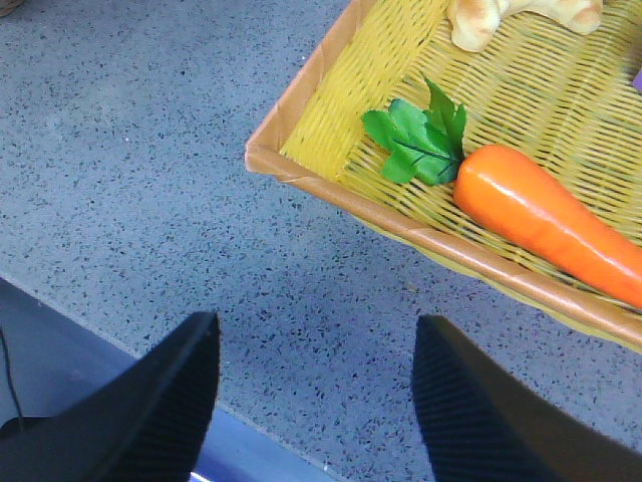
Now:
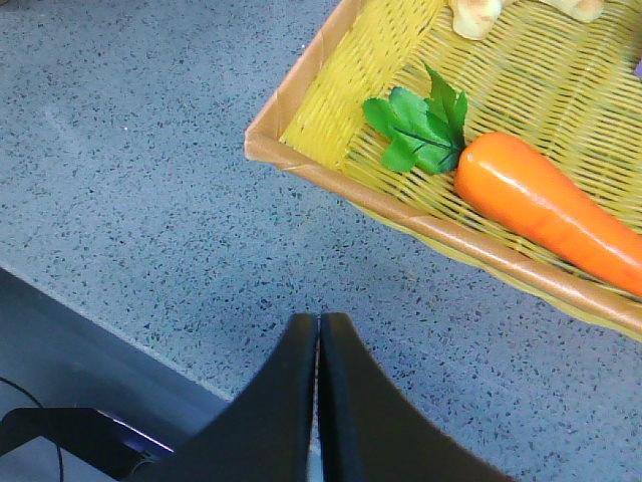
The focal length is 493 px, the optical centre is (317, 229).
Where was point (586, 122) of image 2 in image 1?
[584, 133]
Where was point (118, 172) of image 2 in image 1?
[119, 183]
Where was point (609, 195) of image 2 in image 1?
[607, 206]
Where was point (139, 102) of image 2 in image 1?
[141, 113]
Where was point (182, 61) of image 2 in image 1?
[183, 73]
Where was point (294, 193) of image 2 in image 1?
[294, 204]
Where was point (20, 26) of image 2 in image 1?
[23, 38]
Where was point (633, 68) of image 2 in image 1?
[631, 80]
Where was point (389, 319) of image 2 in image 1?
[389, 331]
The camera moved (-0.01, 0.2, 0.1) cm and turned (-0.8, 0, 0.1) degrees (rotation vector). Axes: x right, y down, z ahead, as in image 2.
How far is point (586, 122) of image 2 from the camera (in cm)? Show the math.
In image 1: (584, 133)
Lens distortion: small
Corrected for the turn = (584, 133) rotated by (0.8, 0, -0.1) degrees = (585, 125)
Shift in y = 125 - 122 = 3 px, too small to triangulate
Depth by eye ~ 31.3 cm
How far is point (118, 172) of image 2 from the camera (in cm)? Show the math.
In image 1: (119, 183)
Lens distortion: small
Corrected for the turn = (119, 183) rotated by (0.8, 0, -0.1) degrees = (119, 176)
Shift in y = 176 - 172 = 4 px, too small to triangulate
Depth by eye ~ 29.5 cm
